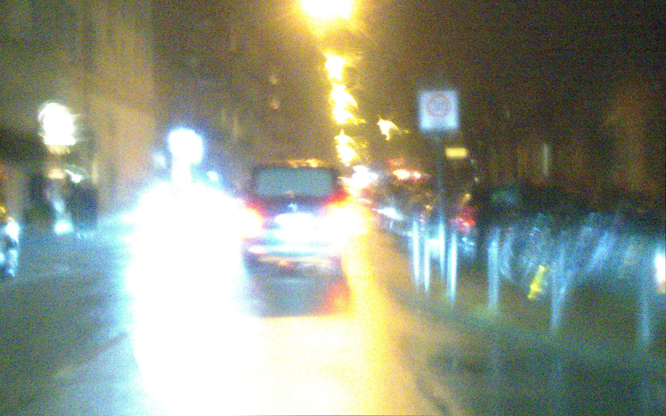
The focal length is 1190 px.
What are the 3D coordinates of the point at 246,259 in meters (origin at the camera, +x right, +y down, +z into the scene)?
(-1.42, 0.93, 19.99)

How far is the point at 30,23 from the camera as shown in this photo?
33.6 meters

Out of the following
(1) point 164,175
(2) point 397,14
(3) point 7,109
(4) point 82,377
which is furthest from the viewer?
(1) point 164,175

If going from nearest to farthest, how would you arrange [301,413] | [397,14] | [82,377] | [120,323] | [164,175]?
[301,413]
[82,377]
[120,323]
[397,14]
[164,175]

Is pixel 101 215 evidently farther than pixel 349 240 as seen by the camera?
Yes

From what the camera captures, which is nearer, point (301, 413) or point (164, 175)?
point (301, 413)

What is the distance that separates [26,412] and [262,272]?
12016 millimetres

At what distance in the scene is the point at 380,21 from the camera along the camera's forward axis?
60.4 feet

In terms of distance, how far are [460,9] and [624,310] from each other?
6720 mm

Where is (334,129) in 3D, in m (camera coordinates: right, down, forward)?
(0.06, -1.15, 18.46)

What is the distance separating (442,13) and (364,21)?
1.21m

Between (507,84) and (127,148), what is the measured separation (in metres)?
37.1

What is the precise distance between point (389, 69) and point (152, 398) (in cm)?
1075

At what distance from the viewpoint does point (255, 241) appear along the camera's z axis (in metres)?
20.0

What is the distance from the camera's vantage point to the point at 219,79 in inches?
2823

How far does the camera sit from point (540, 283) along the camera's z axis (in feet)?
48.3

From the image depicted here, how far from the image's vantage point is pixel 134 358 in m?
10.5

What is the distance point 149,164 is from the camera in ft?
175

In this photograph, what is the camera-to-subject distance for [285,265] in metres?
19.9

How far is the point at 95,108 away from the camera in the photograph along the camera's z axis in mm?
41387

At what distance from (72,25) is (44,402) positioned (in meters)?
28.8

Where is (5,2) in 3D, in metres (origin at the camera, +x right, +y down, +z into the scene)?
(-8.99, -5.54, 32.88)

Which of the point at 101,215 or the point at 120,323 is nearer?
the point at 120,323
